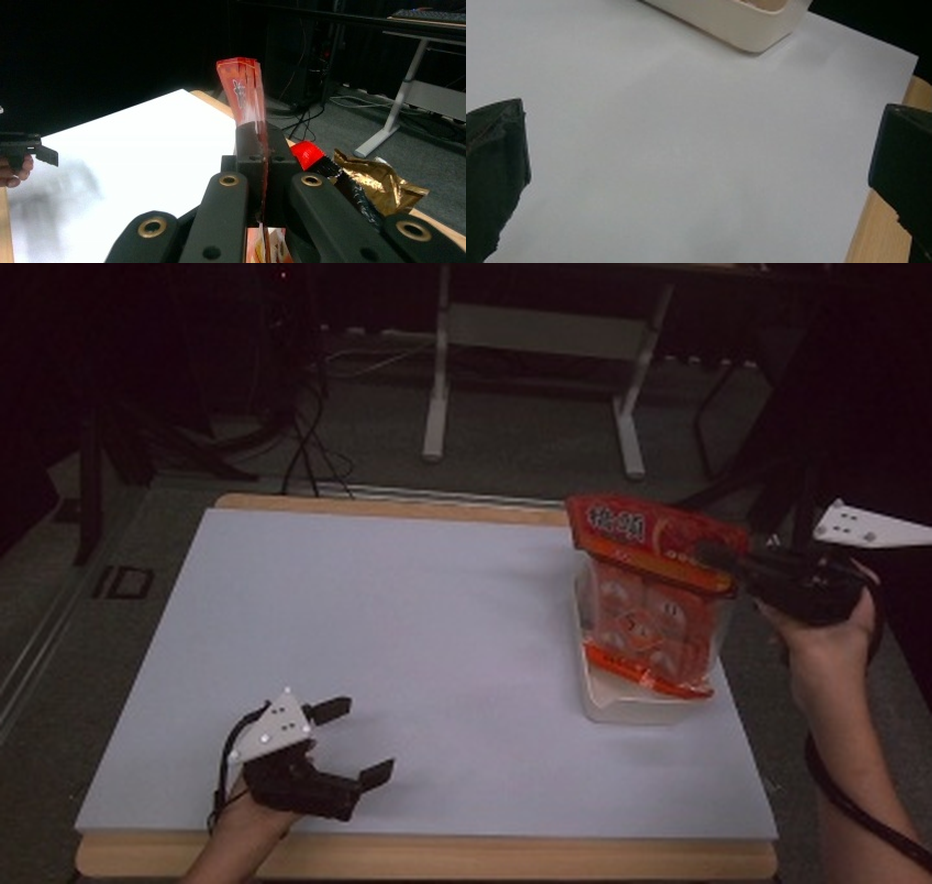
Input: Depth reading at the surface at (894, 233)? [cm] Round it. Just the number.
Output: 27
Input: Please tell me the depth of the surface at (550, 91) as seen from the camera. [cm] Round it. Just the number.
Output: 26
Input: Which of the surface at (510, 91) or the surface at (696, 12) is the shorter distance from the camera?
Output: surface at (510, 91)
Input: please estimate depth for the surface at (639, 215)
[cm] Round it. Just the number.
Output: 21
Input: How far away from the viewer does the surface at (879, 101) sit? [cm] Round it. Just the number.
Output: 38
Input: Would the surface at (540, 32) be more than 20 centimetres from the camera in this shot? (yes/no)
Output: Yes.
